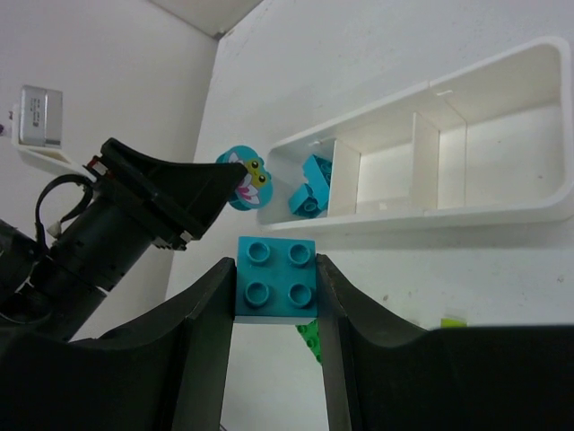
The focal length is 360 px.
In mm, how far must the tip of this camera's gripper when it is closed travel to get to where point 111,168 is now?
167

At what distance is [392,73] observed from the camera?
0.357 m

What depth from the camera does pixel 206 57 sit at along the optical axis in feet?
2.776

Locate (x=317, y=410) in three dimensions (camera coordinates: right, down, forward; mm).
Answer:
(28, 187, 342)

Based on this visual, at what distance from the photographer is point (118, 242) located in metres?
0.255

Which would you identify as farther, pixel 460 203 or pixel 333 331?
pixel 460 203

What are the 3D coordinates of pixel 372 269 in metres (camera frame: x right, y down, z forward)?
(0.077, 0.048, 0.327)

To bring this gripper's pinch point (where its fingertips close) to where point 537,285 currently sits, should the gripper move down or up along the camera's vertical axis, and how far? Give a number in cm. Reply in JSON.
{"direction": "down", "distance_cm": 2.4}

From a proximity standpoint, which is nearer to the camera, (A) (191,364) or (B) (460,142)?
(A) (191,364)

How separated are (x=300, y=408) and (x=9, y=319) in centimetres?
26.9

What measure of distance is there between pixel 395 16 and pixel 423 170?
201mm

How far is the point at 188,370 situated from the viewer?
2.98 inches

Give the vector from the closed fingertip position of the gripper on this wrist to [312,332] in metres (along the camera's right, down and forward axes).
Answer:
(0.028, 0.088, 0.183)

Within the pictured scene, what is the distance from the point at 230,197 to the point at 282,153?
0.109 meters

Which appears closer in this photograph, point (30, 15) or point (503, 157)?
point (503, 157)

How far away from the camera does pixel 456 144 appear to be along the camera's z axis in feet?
0.926

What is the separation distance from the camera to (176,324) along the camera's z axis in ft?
0.261

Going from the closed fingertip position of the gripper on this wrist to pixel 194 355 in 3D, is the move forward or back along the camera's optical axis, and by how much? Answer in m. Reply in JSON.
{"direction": "back", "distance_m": 0.069}

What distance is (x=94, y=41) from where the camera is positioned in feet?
2.285

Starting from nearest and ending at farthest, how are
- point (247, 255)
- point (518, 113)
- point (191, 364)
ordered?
point (191, 364), point (247, 255), point (518, 113)

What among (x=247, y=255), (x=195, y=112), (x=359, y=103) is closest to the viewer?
(x=247, y=255)

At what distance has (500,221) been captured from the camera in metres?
0.232

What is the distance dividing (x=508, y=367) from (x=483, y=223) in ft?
0.787

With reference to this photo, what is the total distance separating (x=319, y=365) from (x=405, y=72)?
0.987 feet

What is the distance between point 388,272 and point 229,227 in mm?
313

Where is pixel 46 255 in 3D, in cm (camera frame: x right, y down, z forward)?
(-16.8, 2.6, 24.2)

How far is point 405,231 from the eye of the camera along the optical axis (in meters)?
0.307
